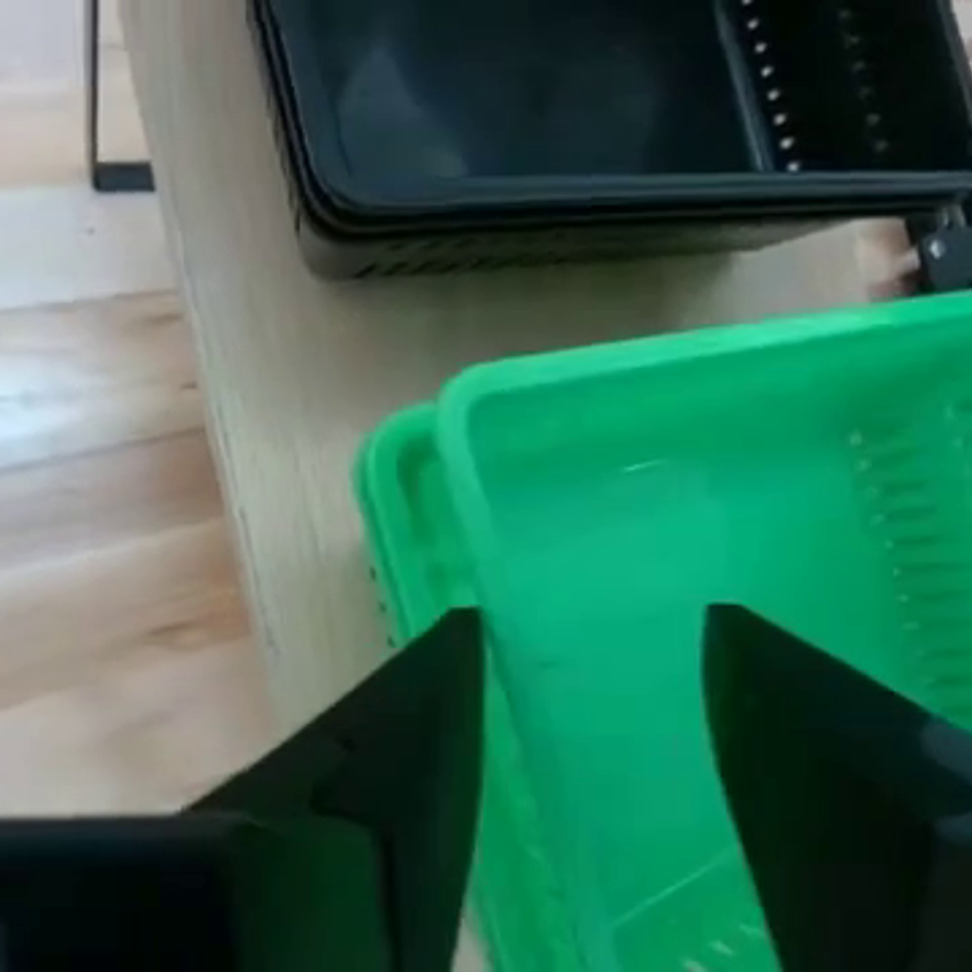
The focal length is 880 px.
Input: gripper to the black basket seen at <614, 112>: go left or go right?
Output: right
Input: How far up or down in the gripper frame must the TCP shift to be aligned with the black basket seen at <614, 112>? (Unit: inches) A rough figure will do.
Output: 3 inches up
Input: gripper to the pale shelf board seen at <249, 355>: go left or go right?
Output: left
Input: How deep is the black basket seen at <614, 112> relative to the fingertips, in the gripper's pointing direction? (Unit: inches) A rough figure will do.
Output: about 6 inches
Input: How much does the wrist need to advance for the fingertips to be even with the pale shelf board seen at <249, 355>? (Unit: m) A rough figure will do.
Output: about 0.09 metres
